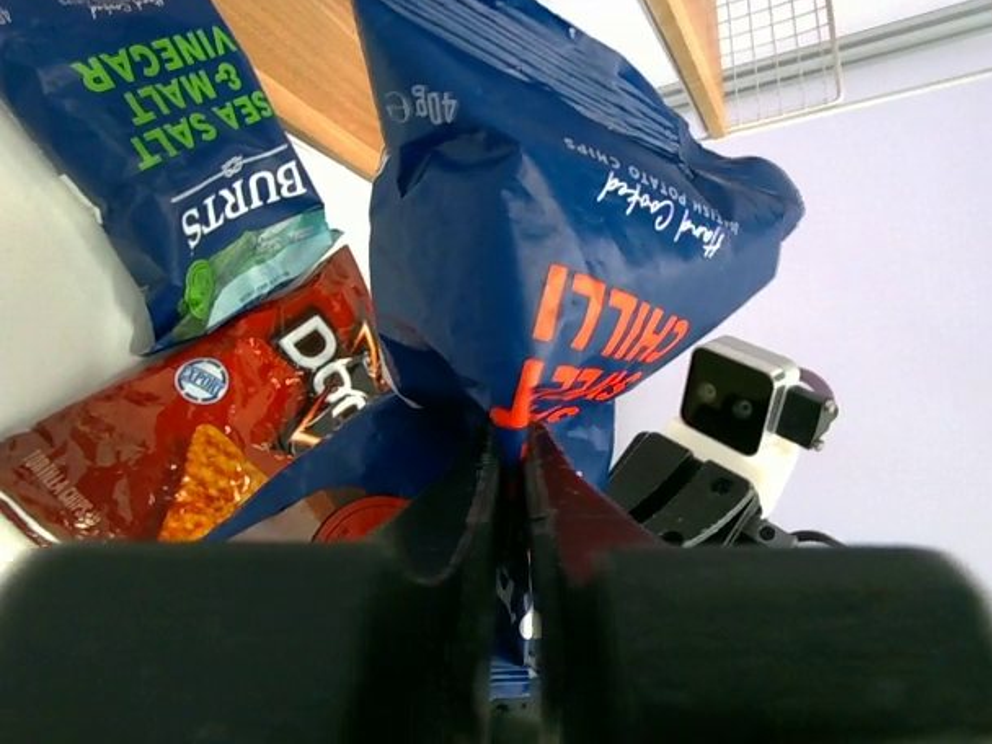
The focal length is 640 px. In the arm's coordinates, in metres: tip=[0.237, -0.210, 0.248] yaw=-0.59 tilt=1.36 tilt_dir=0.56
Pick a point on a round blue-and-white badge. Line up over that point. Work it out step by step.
Round blue-and-white badge: at (201, 380)
Spot straight below the gripper: (8, 463)
Gap right in the image ≈ 0.065 m
Gap up in the image ≈ 0.043 m
Image right, in the arm's axes = (cos(yaw), sin(yaw)) = (cos(-0.59), sin(-0.59)) = (0.831, -0.556)
Image up, in the arm's axes = (-sin(yaw), cos(yaw)) = (0.556, 0.831)
Move = gap right × image right + gap up × image up = 0.065 × (0.831, -0.556) + 0.043 × (0.556, 0.831) = (0.078, 0.000) m
Goal = tip + move = (0.237, -0.210) + (0.078, 0.000) = (0.315, -0.210) m
Length of the move = √(0.078² + 0.000²) = 0.078 m
Lined up before the move (within 0.02 m)? 0.078 ≥ 0.02, so no
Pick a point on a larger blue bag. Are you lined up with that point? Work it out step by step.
Larger blue bag: at (560, 242)
Spot straight below the gripper: (8, 463)
Gap right in the image ≈ -0.044 m, ignoring height (the point only appears right of the landing spot because of the viewpoint)
Gap up in the image ≈ 0.026 m
Image right, in the arm's axes = (cos(yaw), sin(yaw)) = (cos(-0.59), sin(-0.59)) = (0.831, -0.556)
Image up, in the arm's axes = (-sin(yaw), cos(yaw)) = (0.556, 0.831)
Move = gap right × image right + gap up × image up = -0.044 × (0.831, -0.556) + 0.026 × (0.556, 0.831) = (-0.022, 0.046) m
Goal = tip + move = (0.237, -0.210) + (-0.022, 0.046) = (0.215, -0.164) m
Length of the move = √((-0.022)² + 0.046²) = 0.051 m
Lined up (within 0.02 m)? 0.051 ≥ 0.02, so no
